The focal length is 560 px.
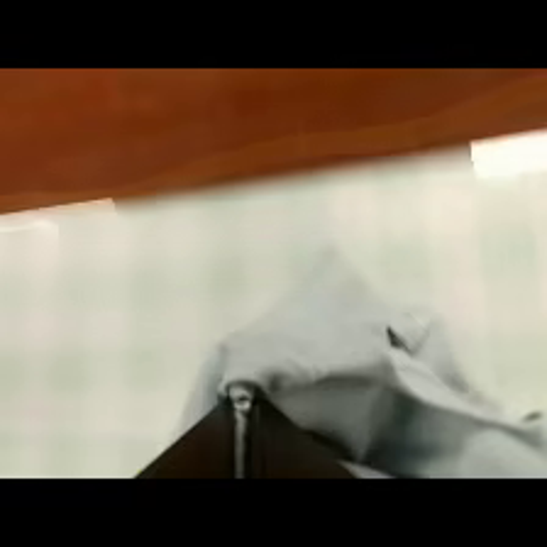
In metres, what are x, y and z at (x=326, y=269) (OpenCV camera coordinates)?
(0.075, -0.029, 0.477)

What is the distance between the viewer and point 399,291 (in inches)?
17.85

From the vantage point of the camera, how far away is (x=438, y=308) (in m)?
0.444

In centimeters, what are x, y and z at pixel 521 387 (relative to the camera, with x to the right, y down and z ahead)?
(20.8, 6.1, 41.1)

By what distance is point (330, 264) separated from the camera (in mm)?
477

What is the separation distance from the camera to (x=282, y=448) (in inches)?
5.87

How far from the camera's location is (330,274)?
0.472 meters

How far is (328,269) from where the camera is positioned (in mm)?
476

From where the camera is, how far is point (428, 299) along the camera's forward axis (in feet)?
1.466

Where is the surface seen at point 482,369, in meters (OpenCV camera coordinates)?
(0.184, 0.050, 0.422)

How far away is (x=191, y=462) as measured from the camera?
137mm

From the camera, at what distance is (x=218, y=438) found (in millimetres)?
155
